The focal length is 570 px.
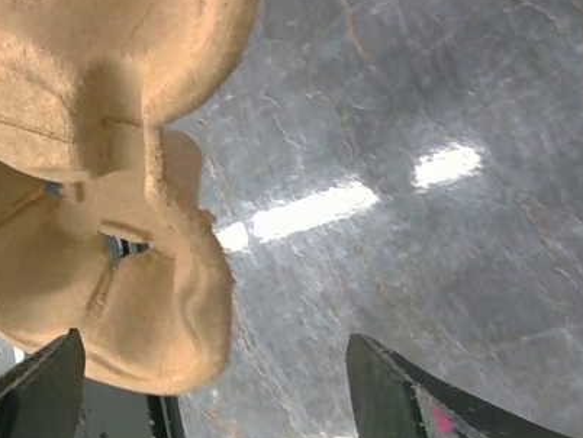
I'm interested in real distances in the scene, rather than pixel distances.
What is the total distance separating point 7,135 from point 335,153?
0.877ft

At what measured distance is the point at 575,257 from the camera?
312mm

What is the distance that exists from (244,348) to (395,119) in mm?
173

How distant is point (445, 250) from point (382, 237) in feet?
0.122

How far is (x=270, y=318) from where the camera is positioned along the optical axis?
37.0 cm

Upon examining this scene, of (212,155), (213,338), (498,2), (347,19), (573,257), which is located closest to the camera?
(213,338)

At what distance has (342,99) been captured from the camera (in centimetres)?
37.2

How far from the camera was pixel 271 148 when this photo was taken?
0.385 m

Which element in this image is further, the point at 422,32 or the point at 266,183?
the point at 266,183

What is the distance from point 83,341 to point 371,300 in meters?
0.217

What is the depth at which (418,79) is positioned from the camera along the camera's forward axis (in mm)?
356

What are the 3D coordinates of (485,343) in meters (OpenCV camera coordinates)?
(0.106, 0.069, 0.321)

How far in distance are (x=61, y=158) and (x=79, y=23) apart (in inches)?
1.04

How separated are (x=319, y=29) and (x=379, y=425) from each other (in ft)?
1.015

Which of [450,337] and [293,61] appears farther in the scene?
[293,61]

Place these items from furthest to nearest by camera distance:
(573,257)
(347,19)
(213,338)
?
(347,19) → (573,257) → (213,338)

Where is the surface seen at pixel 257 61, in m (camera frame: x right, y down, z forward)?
(-0.024, -0.107, 0.398)

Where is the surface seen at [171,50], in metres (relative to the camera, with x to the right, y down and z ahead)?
(-0.022, -0.030, 0.104)

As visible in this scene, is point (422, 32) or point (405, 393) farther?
point (422, 32)

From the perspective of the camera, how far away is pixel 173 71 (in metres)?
0.102

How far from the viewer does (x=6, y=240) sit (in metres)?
0.158

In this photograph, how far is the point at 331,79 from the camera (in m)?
0.376

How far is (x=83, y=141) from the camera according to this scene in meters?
0.112
